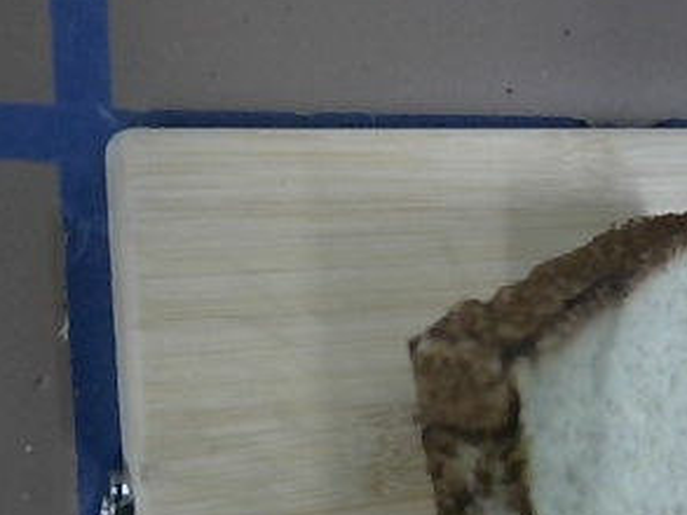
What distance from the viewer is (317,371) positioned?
0.668 feet

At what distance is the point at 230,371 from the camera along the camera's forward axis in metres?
0.199

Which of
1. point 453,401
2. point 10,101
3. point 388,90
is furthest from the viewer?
point 388,90

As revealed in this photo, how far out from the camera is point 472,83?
227 mm

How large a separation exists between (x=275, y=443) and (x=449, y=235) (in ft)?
0.170

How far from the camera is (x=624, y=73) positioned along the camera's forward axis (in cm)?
23.7

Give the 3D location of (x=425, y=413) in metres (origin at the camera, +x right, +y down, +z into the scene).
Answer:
(0.012, 0.023, 0.156)

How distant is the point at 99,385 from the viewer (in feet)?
0.680

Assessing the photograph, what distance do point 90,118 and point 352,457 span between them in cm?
7.9

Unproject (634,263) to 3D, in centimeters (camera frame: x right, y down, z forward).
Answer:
(4.8, 0.1, 17.6)

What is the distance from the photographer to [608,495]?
0.542 ft

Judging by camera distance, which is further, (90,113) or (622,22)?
(622,22)

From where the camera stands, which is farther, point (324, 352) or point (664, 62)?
point (664, 62)

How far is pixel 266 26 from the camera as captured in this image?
0.213m

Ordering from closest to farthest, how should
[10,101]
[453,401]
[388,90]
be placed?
[453,401] < [10,101] < [388,90]

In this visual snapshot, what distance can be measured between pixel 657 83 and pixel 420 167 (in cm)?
6.7

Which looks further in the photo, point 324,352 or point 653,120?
point 653,120

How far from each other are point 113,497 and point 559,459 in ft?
0.283

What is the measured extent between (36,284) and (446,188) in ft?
0.254

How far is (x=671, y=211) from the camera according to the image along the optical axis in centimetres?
22.7

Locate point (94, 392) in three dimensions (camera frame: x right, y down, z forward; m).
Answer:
(-0.046, 0.025, 0.207)

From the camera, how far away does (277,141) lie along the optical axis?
200 mm
